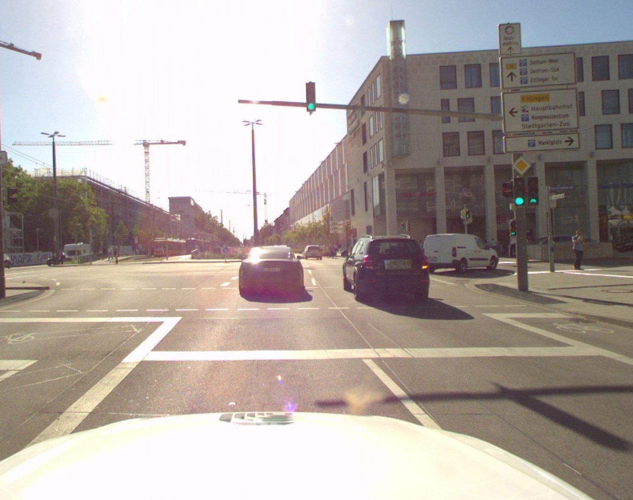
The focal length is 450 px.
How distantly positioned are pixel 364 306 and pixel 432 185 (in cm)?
4397

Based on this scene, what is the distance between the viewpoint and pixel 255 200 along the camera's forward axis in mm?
47882

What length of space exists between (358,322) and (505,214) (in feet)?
170

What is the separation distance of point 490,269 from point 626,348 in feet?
53.6

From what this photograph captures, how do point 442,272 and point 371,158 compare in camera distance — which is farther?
point 371,158

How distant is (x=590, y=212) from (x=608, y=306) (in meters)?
45.9

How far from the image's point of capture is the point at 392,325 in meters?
8.51

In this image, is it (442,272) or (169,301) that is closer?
(169,301)

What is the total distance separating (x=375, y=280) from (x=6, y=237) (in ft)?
258

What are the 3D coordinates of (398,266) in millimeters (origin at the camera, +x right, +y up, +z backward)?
(1873, -390, -11181)

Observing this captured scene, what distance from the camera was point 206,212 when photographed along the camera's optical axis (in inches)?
2079

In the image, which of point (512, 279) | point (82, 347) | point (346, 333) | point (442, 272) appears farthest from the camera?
point (442, 272)

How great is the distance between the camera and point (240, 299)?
12.2 metres

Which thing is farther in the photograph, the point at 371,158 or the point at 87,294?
the point at 371,158

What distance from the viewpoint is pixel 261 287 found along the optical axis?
1259cm

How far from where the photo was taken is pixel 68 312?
9569mm

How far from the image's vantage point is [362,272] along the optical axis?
11.3 meters

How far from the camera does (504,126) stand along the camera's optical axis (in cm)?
1384

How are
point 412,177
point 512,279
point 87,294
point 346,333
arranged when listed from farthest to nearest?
1. point 412,177
2. point 512,279
3. point 87,294
4. point 346,333

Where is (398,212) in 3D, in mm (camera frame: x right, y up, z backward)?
(8750, 4161, -52254)

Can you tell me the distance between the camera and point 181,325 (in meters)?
8.34

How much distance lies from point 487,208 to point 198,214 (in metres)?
32.1

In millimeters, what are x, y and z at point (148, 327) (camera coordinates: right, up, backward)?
(-3187, -1441, -8122)
